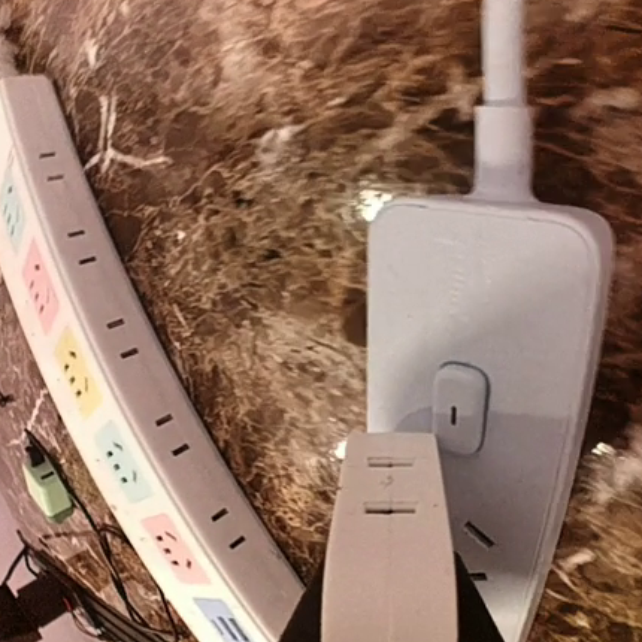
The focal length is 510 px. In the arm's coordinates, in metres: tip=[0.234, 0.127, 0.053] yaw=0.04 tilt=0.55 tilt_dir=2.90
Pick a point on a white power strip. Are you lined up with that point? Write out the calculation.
White power strip: pixel (178, 502)
Where the gripper would land: (476, 464)
Error right in the picture ≈ -0.101 m
Error up in the picture ≈ -0.039 m
Picture right, in the arm's axes = (cos(yaw), sin(yaw)) = (cos(0.04), sin(0.04)) = (0.999, 0.040)
Picture up, in the arm's axes = (-sin(yaw), cos(yaw)) = (-0.040, 0.999)
Move = error right * picture right + error up * picture up = -0.101 * (0.999, 0.040) + (-0.039) * (-0.040, 0.999) = (-0.099, -0.043) m
Goal = tip + move = (0.234, 0.127) + (-0.099, -0.043) = (0.135, 0.084) m
Length of the move = sqrt((-0.099)^2 + (-0.043)^2) = 0.108 m
Lined up (within 0.02 m)? 0.108 >= 0.02, so no
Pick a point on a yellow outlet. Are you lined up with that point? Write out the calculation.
Yellow outlet: pixel (75, 371)
Where the gripper would land: (476, 464)
Error right in the picture ≈ -0.160 m
Error up in the picture ≈ 0.000 m
Picture right, in the arm's axes = (cos(yaw), sin(yaw)) = (cos(0.04), sin(0.04)) = (0.999, 0.040)
Picture up, in the arm's axes = (-sin(yaw), cos(yaw)) = (-0.040, 0.999)
Move = error right * picture right + error up * picture up = -0.160 * (0.999, 0.040) + 0.000 * (-0.040, 0.999) = (-0.160, -0.006) m
Goal = tip + move = (0.234, 0.127) + (-0.160, -0.006) = (0.074, 0.121) m
Length of the move = sqrt((-0.160)^2 + (-0.006)^2) = 0.160 m
Lined up (within 0.02 m)? 0.160 >= 0.02, so no
